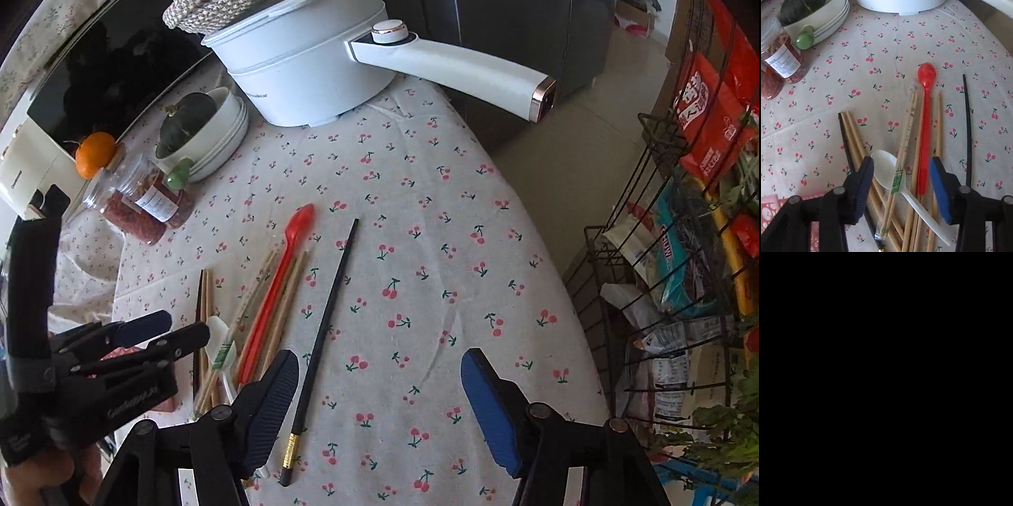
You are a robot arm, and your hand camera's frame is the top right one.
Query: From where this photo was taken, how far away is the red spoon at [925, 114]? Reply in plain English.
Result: About 19.9 cm from the camera.
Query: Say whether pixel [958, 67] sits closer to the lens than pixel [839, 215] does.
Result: No.
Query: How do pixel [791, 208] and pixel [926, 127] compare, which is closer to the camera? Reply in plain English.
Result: Pixel [791, 208] is closer.
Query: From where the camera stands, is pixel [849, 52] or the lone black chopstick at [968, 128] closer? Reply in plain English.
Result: The lone black chopstick at [968, 128] is nearer.
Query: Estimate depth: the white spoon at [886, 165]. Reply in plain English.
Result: Its depth is about 18.6 cm.
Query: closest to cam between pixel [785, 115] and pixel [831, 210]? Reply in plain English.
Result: Going with pixel [831, 210].
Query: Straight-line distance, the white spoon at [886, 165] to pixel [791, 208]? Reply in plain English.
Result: About 13.4 cm.
